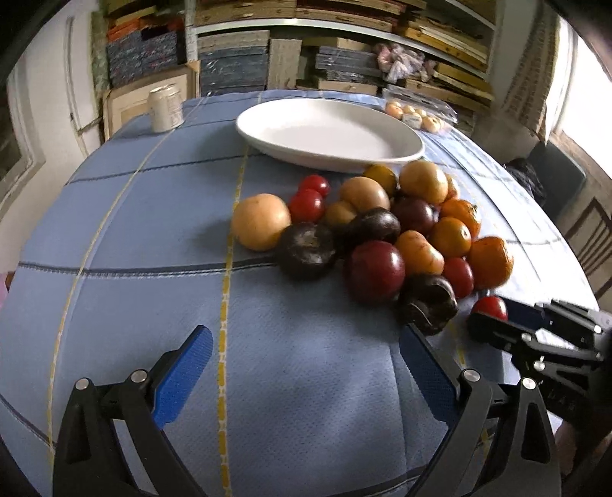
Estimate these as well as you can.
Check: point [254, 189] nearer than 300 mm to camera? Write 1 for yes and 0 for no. 1
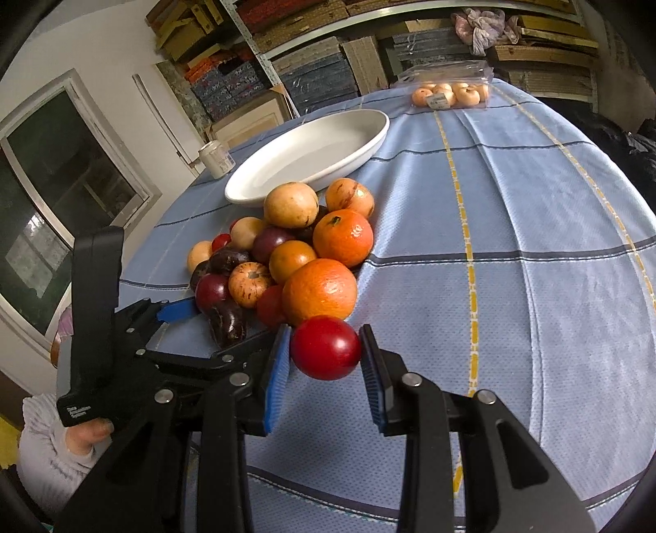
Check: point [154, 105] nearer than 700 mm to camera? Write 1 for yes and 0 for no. 0
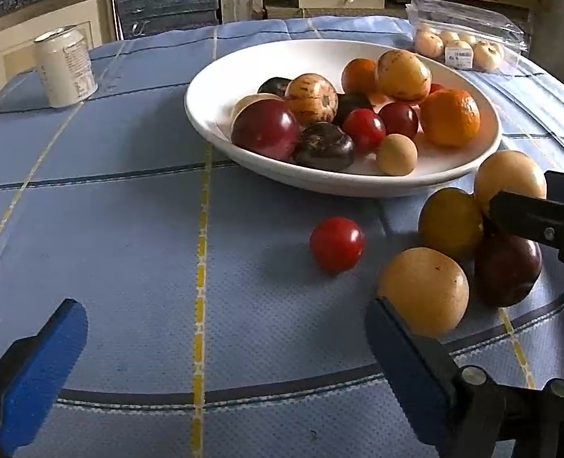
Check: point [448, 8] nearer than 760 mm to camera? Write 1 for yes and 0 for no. 1
